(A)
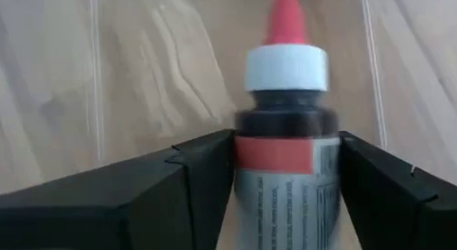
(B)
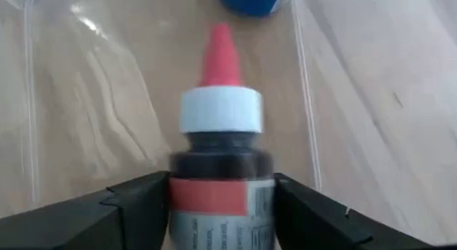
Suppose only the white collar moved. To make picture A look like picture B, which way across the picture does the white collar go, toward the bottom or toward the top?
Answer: Toward the bottom
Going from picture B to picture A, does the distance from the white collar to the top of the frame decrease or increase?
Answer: Decrease
